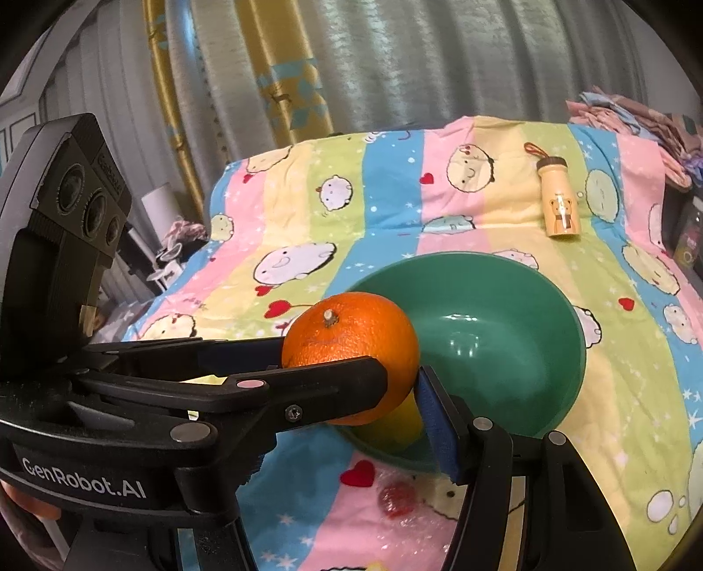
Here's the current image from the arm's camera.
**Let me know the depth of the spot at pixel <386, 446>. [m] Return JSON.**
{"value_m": 0.163}

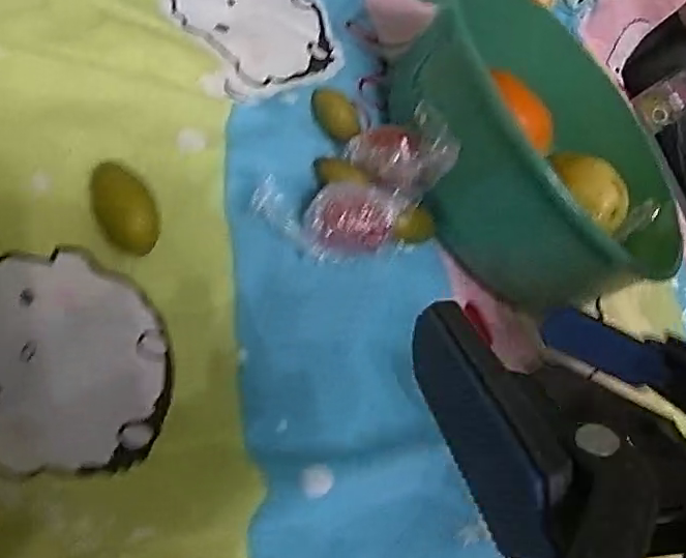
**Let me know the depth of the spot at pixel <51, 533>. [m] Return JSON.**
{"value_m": 0.141}

